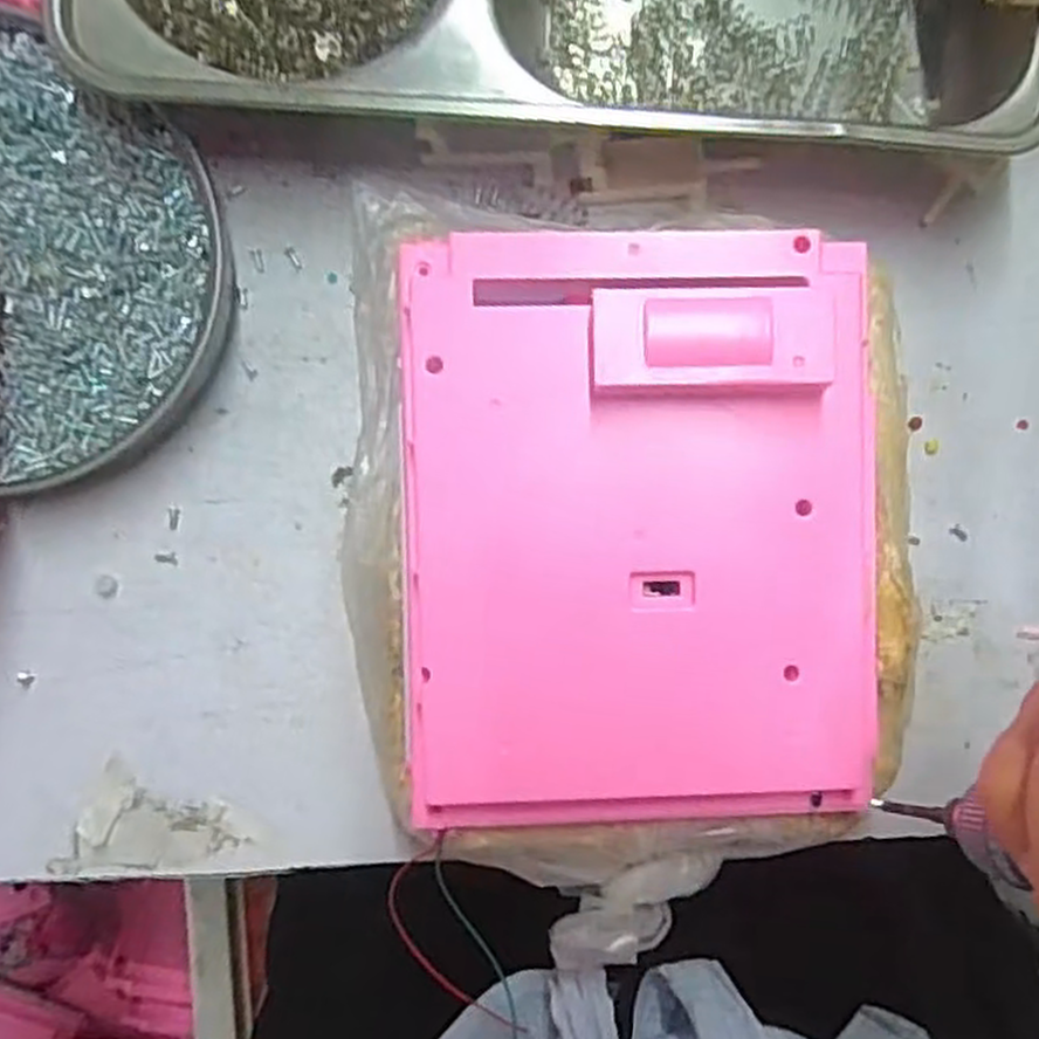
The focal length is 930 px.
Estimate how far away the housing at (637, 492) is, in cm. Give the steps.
Opposite edges: (637, 232), (637, 820)
Actual span ~ 15.4 cm
Span in pixels = 820 - 232 = 588 px
Depth = focal length * actual span / span in pixels = 930 * 15.4 / 588 = 24.4 cm
